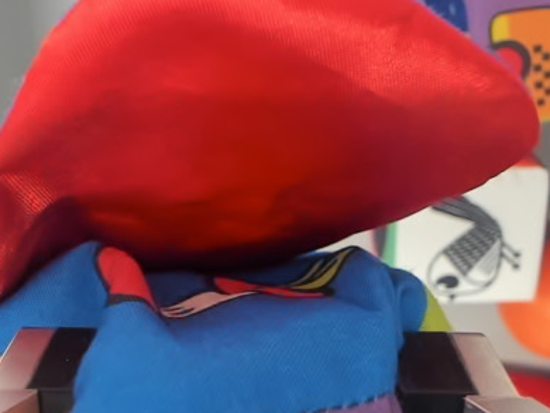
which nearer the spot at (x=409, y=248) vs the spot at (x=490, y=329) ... spot at (x=409, y=248)
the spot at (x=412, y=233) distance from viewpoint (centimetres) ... 38.3
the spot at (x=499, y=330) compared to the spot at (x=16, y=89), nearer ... spot at (x=16, y=89)
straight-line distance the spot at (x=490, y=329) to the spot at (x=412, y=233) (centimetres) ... 14.3
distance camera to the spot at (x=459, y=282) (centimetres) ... 39.3
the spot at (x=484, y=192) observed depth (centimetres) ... 37.6
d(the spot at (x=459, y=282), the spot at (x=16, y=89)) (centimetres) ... 26.6
